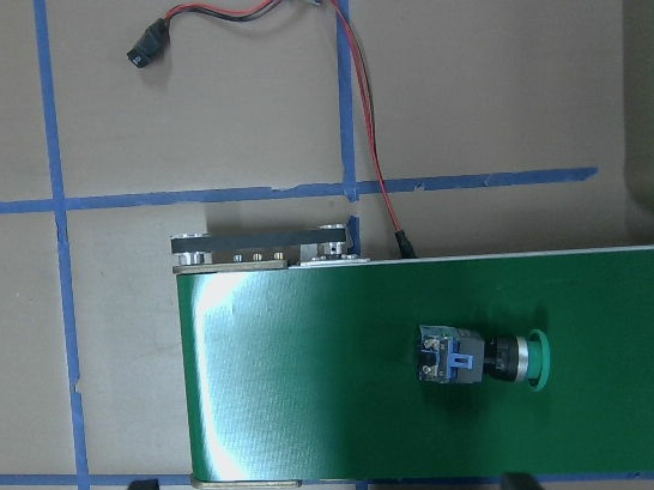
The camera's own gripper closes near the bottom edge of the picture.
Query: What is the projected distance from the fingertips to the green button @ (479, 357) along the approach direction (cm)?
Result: About 18.7 cm.
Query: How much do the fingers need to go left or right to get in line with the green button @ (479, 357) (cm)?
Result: 10.9 cm to the right to line up with the green button @ (479, 357).
